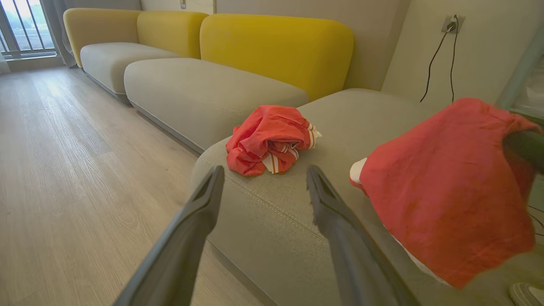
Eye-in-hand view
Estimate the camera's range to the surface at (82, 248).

61.9 centimeters or so.

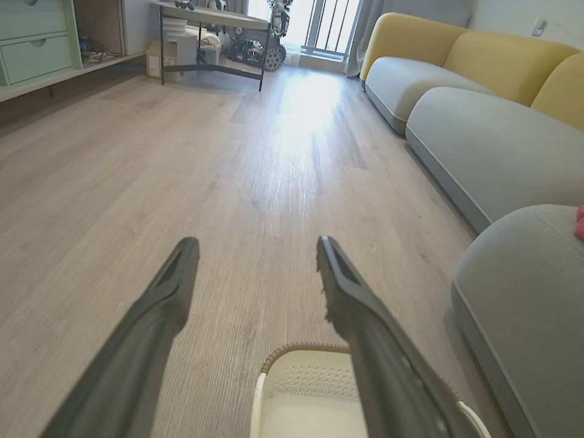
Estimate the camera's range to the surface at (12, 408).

42.8 centimeters or so.

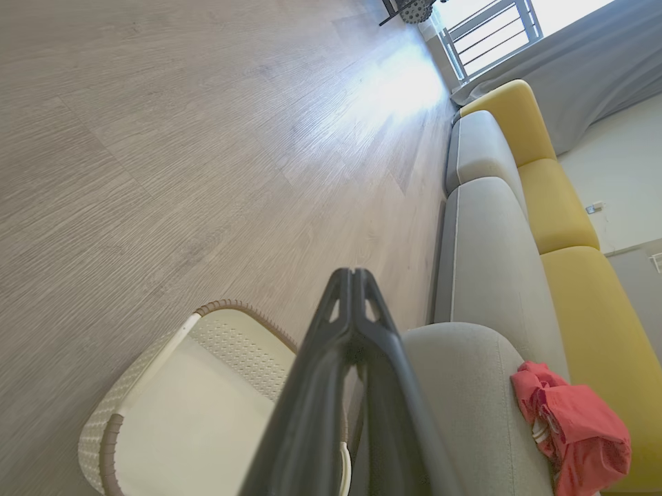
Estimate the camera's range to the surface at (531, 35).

302.9 centimeters or so.

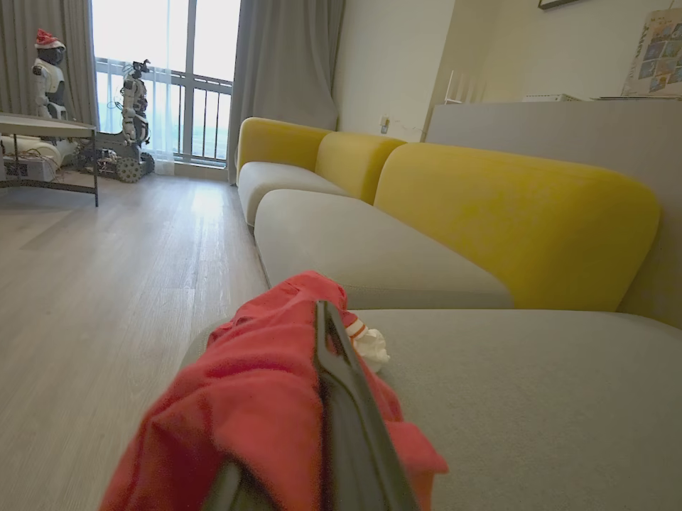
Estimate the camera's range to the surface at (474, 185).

118.9 centimeters or so.

